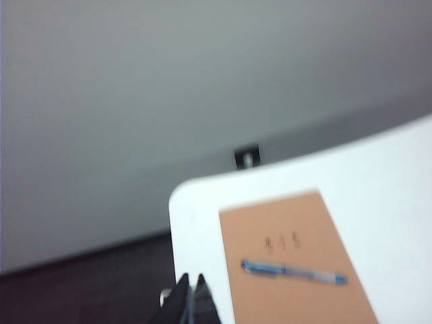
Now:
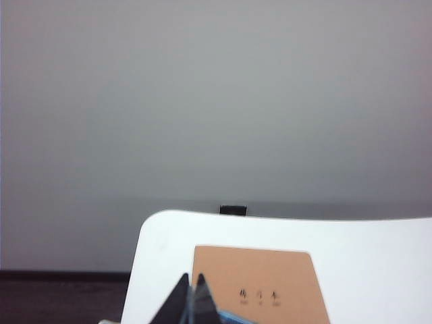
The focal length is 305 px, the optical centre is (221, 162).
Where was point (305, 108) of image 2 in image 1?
[288, 38]
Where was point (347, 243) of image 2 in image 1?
[351, 170]
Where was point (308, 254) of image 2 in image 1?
[317, 189]
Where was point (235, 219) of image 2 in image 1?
[248, 175]
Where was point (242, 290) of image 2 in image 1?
[267, 239]
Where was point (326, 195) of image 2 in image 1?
[330, 114]
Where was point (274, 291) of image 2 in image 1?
[293, 233]
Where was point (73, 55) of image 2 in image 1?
[49, 61]
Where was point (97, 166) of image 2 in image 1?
[111, 152]
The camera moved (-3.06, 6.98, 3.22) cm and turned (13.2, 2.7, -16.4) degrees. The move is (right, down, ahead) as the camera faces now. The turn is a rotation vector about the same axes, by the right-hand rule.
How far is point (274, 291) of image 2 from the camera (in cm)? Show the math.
Match in image 1: (293, 233)
Lens distortion: small
Corrected for the turn = (293, 233) rotated by (-13.2, -2.7, 16.4) degrees = (249, 328)
Parallax in y = 328 - 291 = 37 px
Pixels from centre = 328 - 162 = 166 px
Depth = (focal length * move down - pixels from centre * move ahead) / parallax = (305 * 6.98 - 166 * 3.22) / 37 = (2128.9 - 534.52) / 37 = 1594.38 / 37 = 43.1 cm
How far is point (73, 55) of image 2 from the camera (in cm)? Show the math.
Match in image 1: (49, 61)
Lens distortion: small
Corrected for the turn = (49, 61) rotated by (-13.2, -2.7, 16.4) degrees = (66, 88)
Parallax in y = 88 - 55 = 33 px
Pixels from centre = 88 - 162 = -74 px
Depth = (focal length * move down - pixels from centre * move ahead) / parallax = (305 * 6.98 - (-74) * 3.22) / 33 = (2128.9 - (-238.28)) / 33 = 2367.18 / 33 = 71.7 cm
